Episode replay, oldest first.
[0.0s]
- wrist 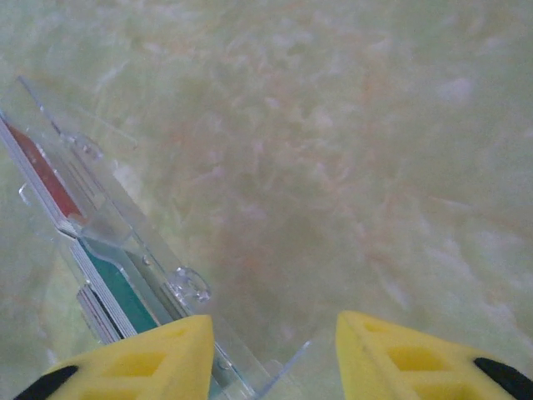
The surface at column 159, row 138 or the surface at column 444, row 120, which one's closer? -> The surface at column 444, row 120.
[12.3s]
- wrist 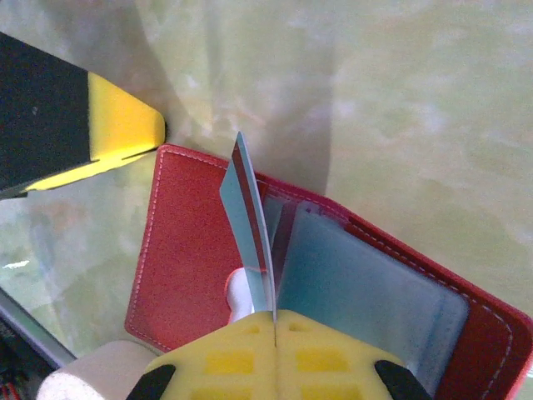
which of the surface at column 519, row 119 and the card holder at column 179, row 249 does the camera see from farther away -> The card holder at column 179, row 249.
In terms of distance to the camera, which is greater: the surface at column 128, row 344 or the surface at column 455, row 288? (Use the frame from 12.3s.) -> The surface at column 128, row 344.
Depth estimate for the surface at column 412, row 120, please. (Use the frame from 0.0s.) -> Roughly 20.4cm.
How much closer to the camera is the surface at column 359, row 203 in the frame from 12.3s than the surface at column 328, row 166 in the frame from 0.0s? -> 9.6cm.
